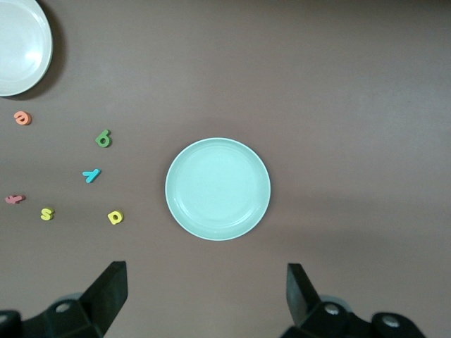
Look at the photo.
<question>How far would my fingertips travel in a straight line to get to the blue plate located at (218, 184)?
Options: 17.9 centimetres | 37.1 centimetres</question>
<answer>37.1 centimetres</answer>
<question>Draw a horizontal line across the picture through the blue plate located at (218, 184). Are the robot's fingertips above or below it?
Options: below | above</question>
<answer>below</answer>
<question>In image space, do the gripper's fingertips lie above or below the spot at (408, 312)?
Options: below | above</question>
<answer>above</answer>
